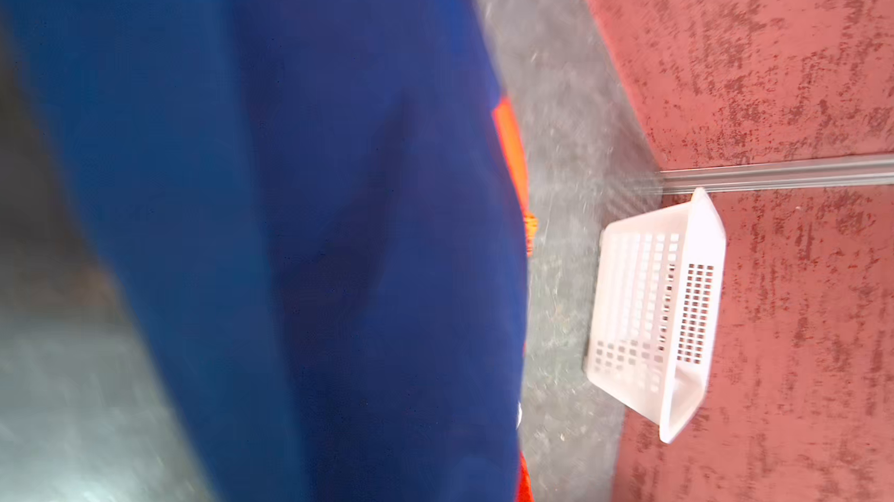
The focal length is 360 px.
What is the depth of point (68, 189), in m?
0.115
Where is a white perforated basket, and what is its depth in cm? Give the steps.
Position in the image: (664, 248)
Opposite edges: (642, 414), (668, 207)
Apparent span = √((668 - 642)² + (414 - 207)²) = 209 px
Physical span ≈ 22.0 cm
Distance from the camera = focal length · physical span / apparent span = 360 · 22.0 / 209 = 37.9 cm
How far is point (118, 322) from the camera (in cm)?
12.7
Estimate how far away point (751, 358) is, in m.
0.599
